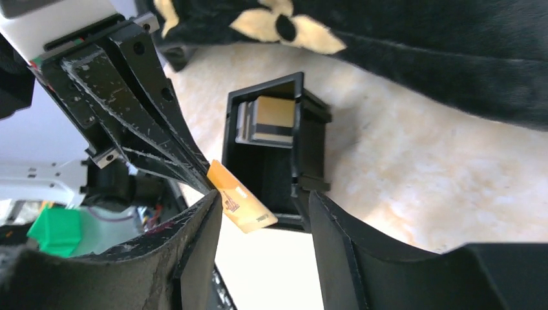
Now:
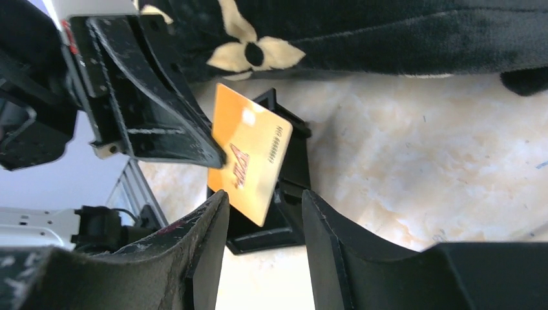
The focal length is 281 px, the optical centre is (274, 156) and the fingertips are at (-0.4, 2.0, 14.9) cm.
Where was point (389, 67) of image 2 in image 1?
[439, 96]
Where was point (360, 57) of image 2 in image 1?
[409, 75]
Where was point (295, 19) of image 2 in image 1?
[344, 10]
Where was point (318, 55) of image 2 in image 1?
[362, 56]
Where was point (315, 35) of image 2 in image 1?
[363, 34]
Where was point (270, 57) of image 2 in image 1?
[303, 37]
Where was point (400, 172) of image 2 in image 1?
[417, 182]
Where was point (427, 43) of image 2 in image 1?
[489, 88]
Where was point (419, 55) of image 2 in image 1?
[477, 97]
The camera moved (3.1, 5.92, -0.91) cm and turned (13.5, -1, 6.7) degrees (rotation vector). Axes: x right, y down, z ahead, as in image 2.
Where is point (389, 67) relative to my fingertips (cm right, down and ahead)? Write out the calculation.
In image 1: (439, 96)
Lens distortion: small
With the camera's turn undone = (439, 96) rotated by (-13.5, 1, -6.7) degrees = (436, 144)
Shift in y = 144 - 67 = 77 px
Pixels from centre = 144 - 156 = -12 px
Depth = (focal length × move down - pixels from centre × move ahead) / shift = (281 × 5.92 - (-12) × (-0.91)) / 77 = (1663.52 - 10.92) / 77 = 1652.6 / 77 = 21.5 cm
Right of the camera ≈ 8.9 cm
Down from the camera ≈ -6.9 cm
From the fingertips = (right, down, depth) - fingertips = (8.9, -6.9, 21.5) - (-0.4, 2.0, 14.9) = (9.3, -8.9, 6.6) cm
Between the fingers? no
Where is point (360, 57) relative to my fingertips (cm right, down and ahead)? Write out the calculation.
In image 1: (409, 75)
Lens distortion: small
With the camera's turn undone = (409, 75) rotated by (-13.5, 1, -6.7) degrees = (403, 128)
Shift in y = 128 - 57 = 71 px
Pixels from centre = 128 - 156 = -28 px
Depth = (focal length × move down - pixels from centre × move ahead) / shift = (281 × 5.92 - (-28) × (-0.91)) / 71 = (1663.52 - 25.48) / 71 = 1638.04 / 71 = 23.1 cm
Right of the camera = (x - centre x) × depth / focal length = (360 - 274) × 23.1 / 281 = 7.1 cm
Down from the camera = (y - centre y) × depth / focal length = (57 - 156) × 23.1 / 281 = -8.1 cm
From the fingertips = (right, down, depth) - fingertips = (7.1, -8.1, 23.1) - (-0.4, 2.0, 14.9) = (7.5, -10.1, 8.2) cm
Between the fingers? no
